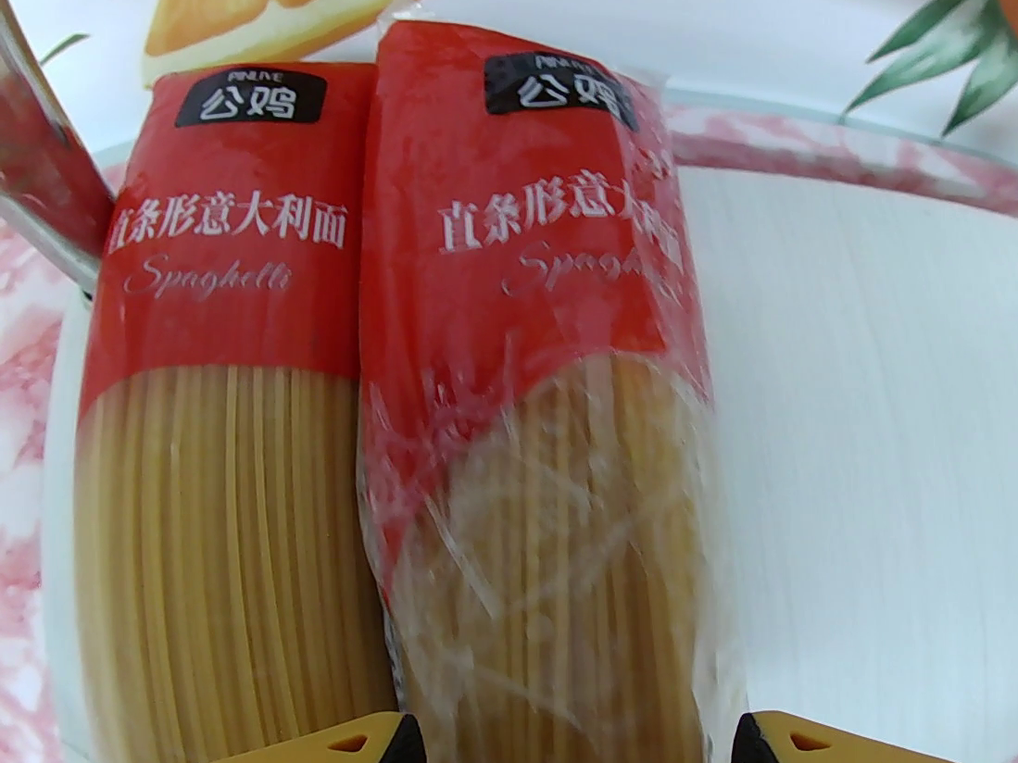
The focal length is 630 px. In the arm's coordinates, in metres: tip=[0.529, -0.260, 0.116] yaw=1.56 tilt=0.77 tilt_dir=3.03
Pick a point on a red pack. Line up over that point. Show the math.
Red pack: pixel (236, 226)
Where the gripper would land: (541, 723)
Offset right in the image: about -0.066 m
Offset up in the image: about 0.093 m
Image right, in the arm's axes = (cos(yaw), sin(yaw)) = (cos(1.56), sin(1.56)) = (0.011, 1.000)
Image up, in the arm's axes = (-sin(yaw), cos(yaw)) = (-1.000, 0.011)
Move = offset right * image right + offset up * image up = -0.066 * (0.011, 1.000) + 0.093 * (-1.000, 0.011) = (-0.094, -0.065) m
Target = tip + move = (0.529, -0.260) + (-0.094, -0.065) = (0.435, -0.325) m
Length of the move = sqrt((-0.094)^2 + (-0.065)^2) = 0.114 m
Lined up before the move (within 0.02 m)? 0.114 >= 0.02, so no
